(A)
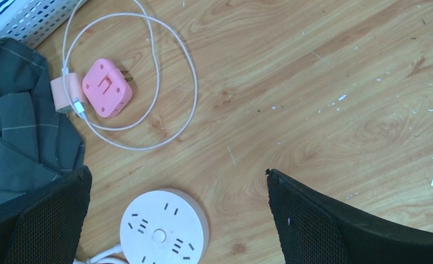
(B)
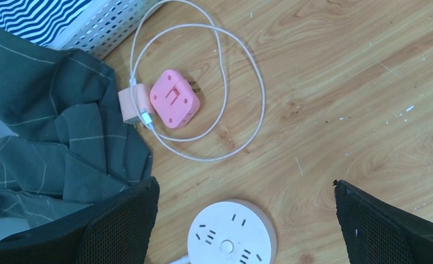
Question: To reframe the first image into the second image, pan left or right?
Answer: left

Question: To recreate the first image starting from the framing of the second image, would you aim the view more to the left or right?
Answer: right

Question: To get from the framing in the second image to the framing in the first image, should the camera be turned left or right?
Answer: right

